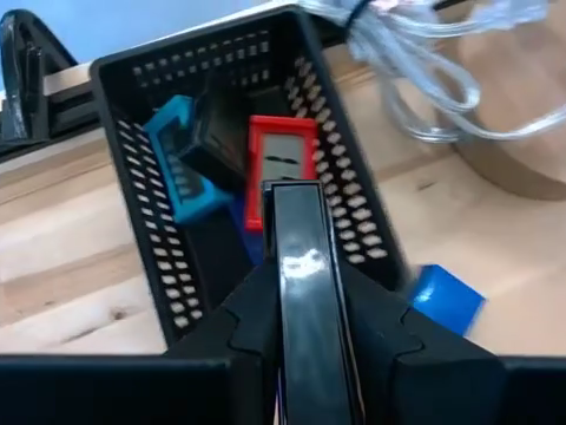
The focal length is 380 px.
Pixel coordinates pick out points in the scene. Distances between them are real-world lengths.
Q1. What's the length of the vector from pixel (438, 66) to pixel (461, 91)? Reply in plain English.
A1. A straight line from pixel (438, 66) to pixel (461, 91) would be 18 mm long.

Q2. How far is the small black tray at pixel (158, 260) from me, looking through this camera? Reply in plain English.
A2. The distance between the camera and the small black tray at pixel (158, 260) comes out to 172 mm.

Q3. Tell me if pixel (268, 44) is beyond 390 mm from the camera.
A3. no

